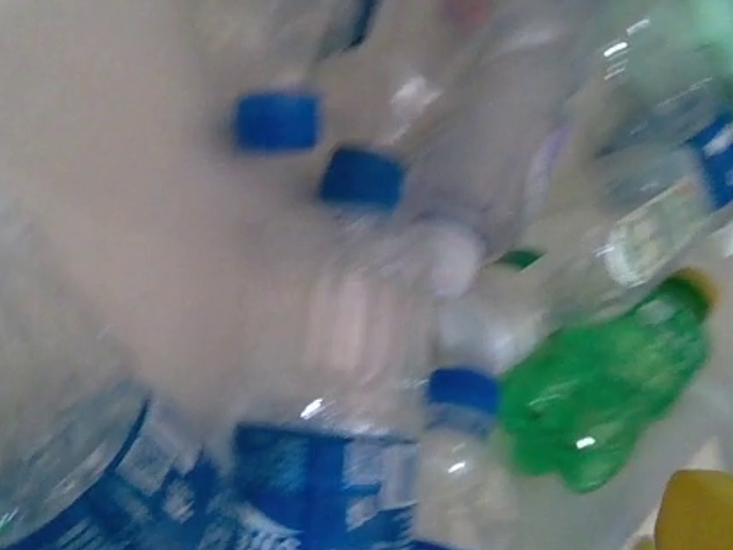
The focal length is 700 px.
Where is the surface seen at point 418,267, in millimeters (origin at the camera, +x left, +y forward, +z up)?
(-19, 267, 3)

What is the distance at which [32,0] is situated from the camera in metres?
0.214

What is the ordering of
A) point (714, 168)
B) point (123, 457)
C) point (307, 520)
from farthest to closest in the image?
1. point (714, 168)
2. point (307, 520)
3. point (123, 457)

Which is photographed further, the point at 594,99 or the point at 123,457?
the point at 594,99

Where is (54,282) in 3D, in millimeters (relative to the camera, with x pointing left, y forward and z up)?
(101, 216, -2)

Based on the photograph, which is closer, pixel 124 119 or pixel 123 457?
pixel 123 457

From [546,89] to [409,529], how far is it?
18.6 cm

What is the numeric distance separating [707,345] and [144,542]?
29.0 centimetres

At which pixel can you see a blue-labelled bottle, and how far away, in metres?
(84, 490), 0.161 metres

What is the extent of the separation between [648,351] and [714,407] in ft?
0.265

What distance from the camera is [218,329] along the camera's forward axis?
0.829 feet

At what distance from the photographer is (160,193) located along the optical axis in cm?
24.1

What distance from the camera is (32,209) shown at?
212 millimetres

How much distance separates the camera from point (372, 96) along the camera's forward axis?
258 mm

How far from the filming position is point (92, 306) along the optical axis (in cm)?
22.4

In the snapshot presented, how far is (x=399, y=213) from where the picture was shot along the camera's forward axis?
0.890 feet

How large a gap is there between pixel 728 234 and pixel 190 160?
317 millimetres

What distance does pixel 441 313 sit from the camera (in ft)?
0.951
